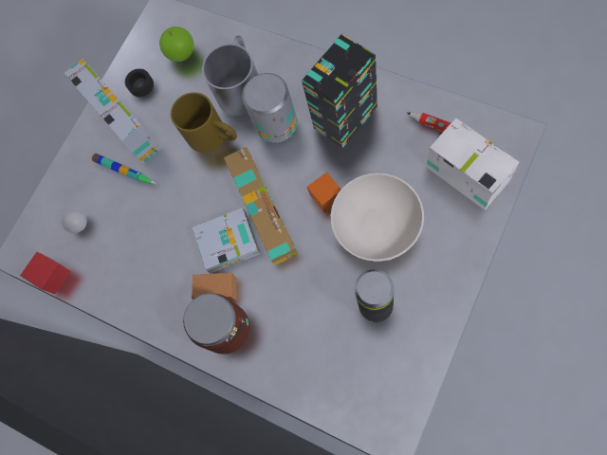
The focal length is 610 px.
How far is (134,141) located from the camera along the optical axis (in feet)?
3.319

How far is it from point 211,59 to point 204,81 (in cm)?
8.8

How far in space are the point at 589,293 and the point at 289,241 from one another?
1082 millimetres

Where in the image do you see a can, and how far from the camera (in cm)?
(269, 107), 95.1 cm

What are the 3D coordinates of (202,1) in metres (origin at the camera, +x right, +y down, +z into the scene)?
(-0.350, -0.785, 2.127)

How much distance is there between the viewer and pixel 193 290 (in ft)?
3.138

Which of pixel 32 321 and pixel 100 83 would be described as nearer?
pixel 100 83

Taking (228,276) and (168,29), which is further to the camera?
(168,29)

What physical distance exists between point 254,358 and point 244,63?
501mm

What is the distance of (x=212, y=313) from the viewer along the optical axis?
875 mm

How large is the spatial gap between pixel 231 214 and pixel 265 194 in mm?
64

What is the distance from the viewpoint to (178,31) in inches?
42.65

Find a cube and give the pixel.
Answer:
[45, 273]

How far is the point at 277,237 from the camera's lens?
0.962m

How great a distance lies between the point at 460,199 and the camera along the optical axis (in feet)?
3.218

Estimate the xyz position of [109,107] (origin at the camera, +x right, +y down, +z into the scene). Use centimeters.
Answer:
(-31.9, -19.7, 100.7)

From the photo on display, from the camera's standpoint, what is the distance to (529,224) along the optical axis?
1746 millimetres

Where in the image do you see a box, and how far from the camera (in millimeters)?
(261, 207), 980 millimeters

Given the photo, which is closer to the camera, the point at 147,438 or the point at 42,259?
the point at 147,438

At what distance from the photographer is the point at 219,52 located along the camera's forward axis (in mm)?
1028
